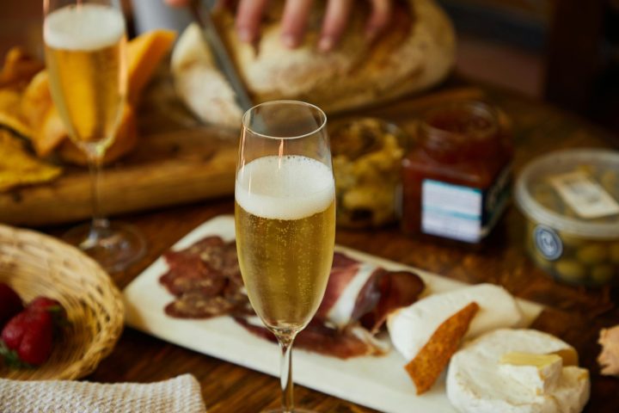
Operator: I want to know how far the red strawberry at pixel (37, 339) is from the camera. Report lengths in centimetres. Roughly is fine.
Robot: about 97 cm
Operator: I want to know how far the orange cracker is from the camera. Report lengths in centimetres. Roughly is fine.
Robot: about 94 cm
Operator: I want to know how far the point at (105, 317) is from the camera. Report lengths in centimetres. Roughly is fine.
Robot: about 99 cm
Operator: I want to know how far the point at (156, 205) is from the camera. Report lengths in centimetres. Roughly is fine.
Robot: about 118 cm
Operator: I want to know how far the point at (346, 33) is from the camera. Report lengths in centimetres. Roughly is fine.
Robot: about 127 cm
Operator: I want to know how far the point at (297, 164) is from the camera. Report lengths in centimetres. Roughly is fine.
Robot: about 82 cm
